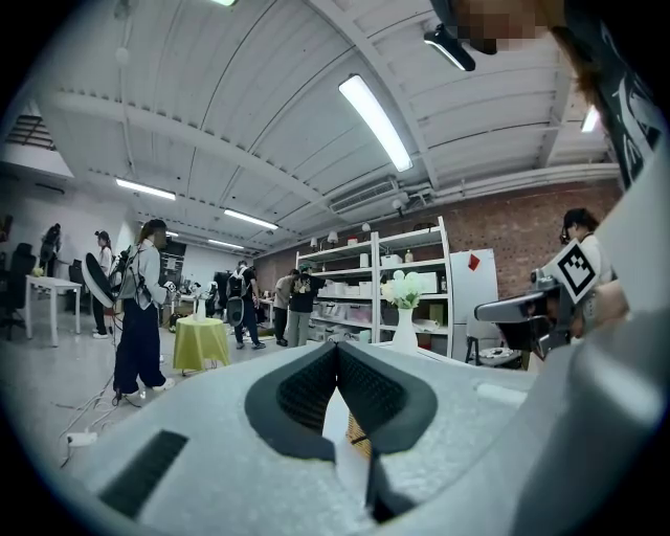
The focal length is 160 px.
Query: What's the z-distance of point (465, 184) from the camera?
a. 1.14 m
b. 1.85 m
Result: b
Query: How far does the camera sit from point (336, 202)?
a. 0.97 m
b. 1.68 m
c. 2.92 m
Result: c
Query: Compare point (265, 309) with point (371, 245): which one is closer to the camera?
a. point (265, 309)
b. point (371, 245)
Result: b
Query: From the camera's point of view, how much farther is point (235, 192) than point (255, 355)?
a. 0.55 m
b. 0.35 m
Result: a
